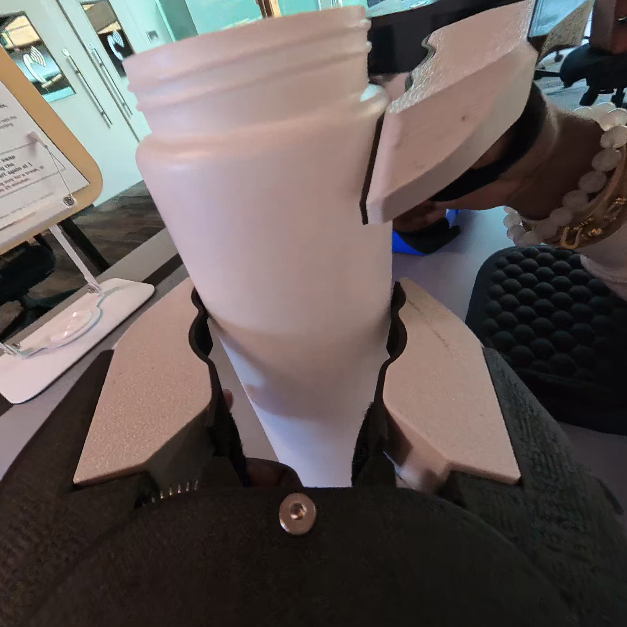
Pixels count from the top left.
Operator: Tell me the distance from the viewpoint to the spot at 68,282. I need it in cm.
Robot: 240.4 cm
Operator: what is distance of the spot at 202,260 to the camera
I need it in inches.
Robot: 3.3 in
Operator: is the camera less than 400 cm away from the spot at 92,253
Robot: yep
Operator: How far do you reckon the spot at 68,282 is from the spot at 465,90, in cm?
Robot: 310.5 cm
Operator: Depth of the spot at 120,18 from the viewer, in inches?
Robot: 151.0 in
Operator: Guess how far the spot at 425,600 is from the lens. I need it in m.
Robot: 0.043 m
